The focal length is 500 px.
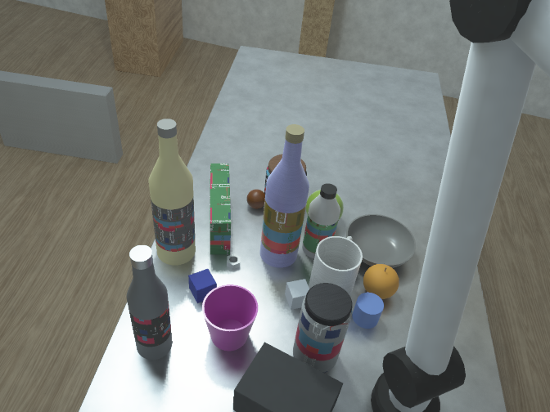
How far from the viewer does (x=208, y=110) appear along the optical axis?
2.756 m

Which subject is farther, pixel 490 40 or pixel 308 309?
pixel 308 309

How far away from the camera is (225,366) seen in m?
0.815

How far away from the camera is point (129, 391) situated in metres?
0.770

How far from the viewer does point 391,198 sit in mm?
1160

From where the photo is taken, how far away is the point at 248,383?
2.391ft

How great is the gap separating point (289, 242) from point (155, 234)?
0.819ft

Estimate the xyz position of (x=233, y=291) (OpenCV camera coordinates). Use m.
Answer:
(-0.071, 0.145, 0.841)

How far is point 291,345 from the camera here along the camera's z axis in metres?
0.855

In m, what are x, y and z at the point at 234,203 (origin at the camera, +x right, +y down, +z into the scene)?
(-0.090, -0.004, 1.100)

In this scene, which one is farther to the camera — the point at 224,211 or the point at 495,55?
the point at 224,211

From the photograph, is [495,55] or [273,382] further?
[273,382]

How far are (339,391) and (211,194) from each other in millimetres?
446

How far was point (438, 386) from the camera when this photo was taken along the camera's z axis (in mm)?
678

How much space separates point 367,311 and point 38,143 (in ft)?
6.613

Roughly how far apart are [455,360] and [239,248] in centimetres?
46.6

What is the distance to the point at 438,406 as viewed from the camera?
761 millimetres

